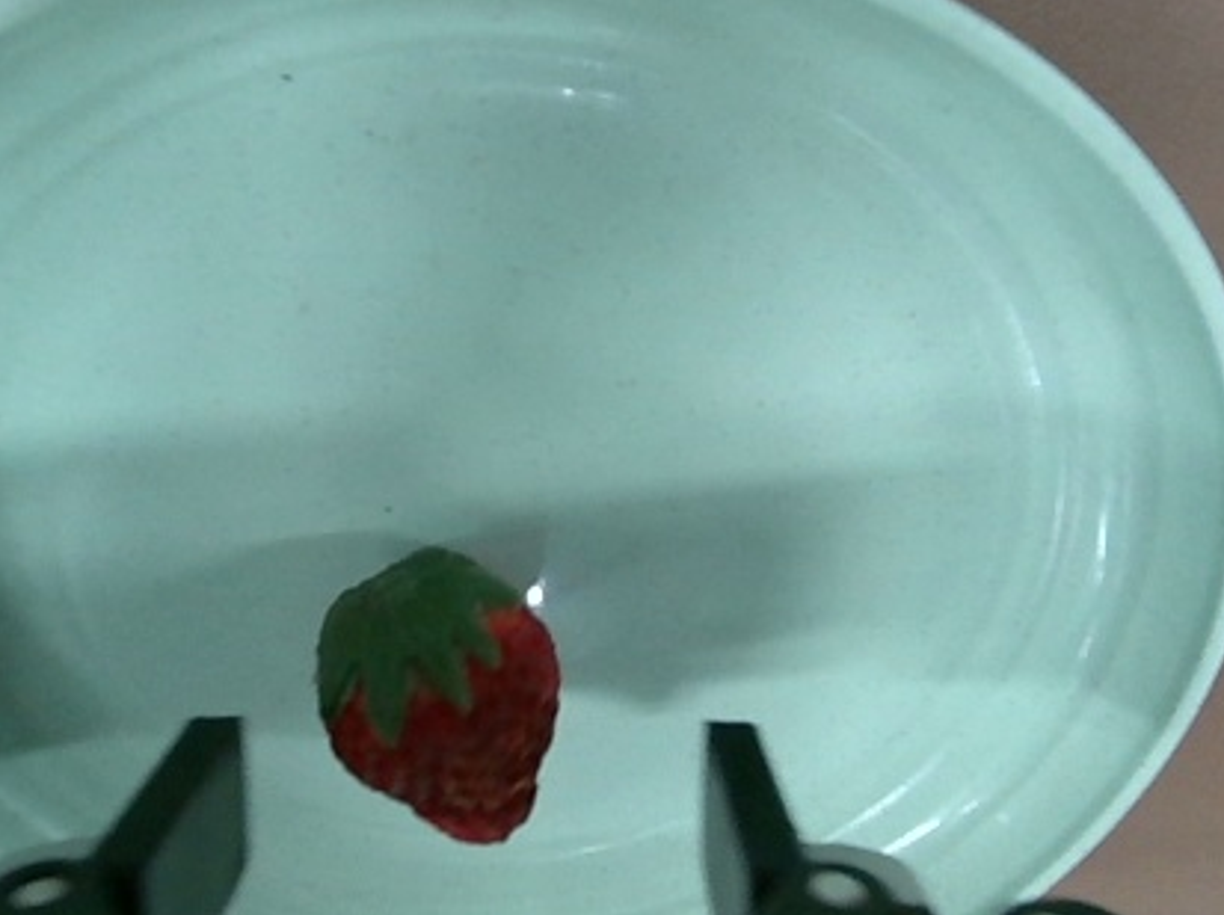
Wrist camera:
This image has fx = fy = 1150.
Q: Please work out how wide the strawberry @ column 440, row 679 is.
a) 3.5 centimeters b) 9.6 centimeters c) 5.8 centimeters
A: a
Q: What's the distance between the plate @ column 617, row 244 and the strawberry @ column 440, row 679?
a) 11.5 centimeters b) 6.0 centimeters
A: b
